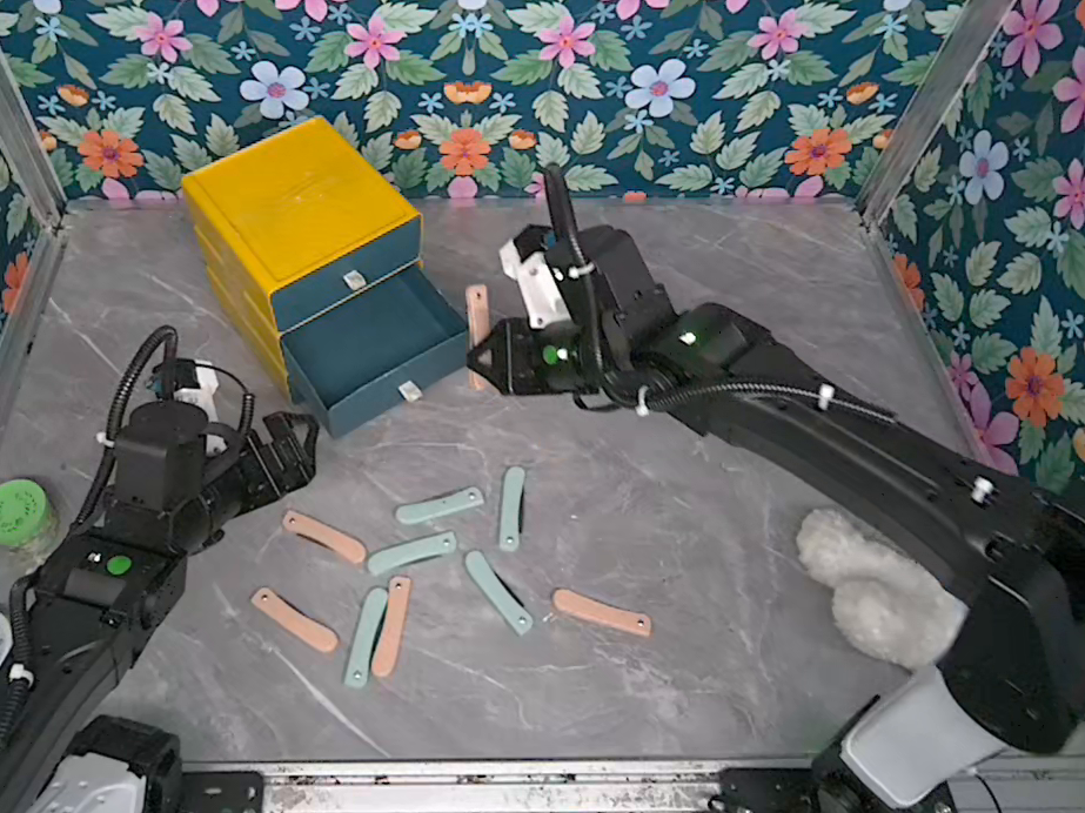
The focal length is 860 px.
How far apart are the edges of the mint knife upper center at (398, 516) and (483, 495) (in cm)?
9.6
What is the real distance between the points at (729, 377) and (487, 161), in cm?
70.3
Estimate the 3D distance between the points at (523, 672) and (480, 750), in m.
0.08
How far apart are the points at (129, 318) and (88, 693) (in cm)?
62.8
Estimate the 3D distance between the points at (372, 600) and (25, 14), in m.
0.78
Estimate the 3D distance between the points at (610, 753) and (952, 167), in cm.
82.6
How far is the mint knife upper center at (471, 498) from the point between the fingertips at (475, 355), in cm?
20.7
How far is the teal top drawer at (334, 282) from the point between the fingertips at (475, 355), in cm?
17.2
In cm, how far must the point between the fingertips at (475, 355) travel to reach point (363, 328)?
16.2
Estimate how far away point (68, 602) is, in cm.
55.7
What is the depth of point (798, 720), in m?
0.81
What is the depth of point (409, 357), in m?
0.89
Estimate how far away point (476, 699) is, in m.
0.82
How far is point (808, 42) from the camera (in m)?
1.06
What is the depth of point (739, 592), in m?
0.88
